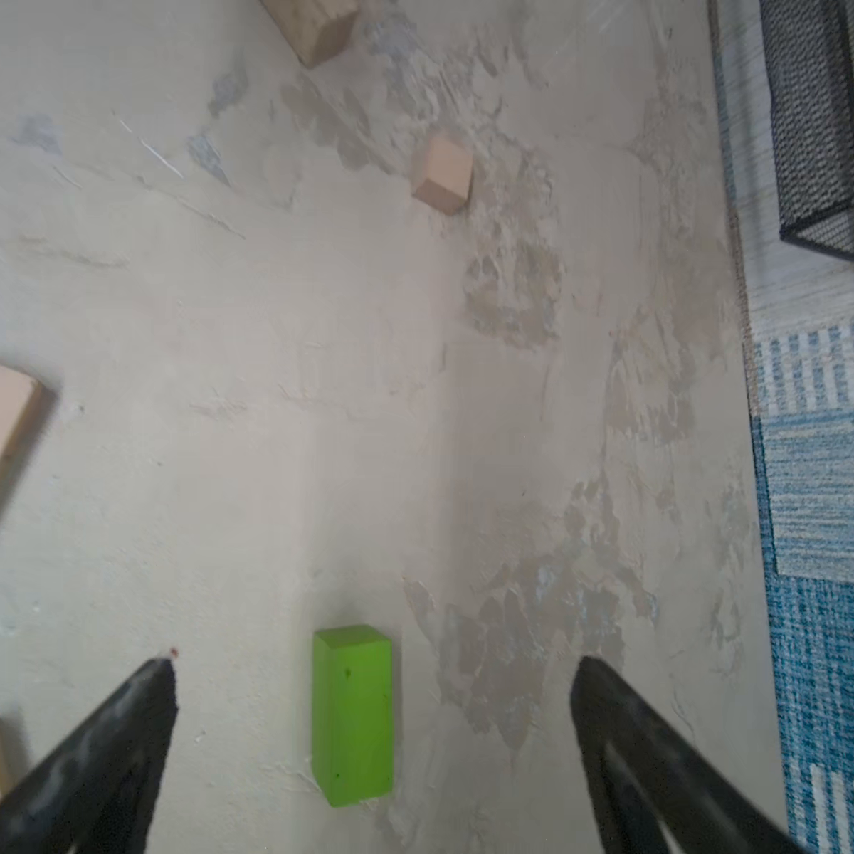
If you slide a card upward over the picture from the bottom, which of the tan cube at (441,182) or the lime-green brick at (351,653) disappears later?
the tan cube
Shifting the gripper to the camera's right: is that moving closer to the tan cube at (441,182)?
yes
